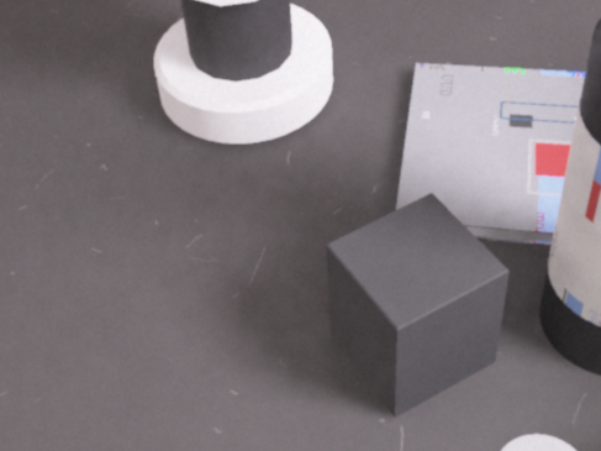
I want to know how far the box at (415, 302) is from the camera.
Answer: 48.6 cm
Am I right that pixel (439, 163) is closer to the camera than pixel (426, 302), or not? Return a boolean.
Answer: false
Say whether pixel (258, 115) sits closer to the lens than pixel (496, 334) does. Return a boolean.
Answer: false
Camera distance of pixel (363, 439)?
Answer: 52.8 cm
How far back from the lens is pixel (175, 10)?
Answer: 77.6 cm
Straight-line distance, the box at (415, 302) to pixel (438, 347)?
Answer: 3.6 cm
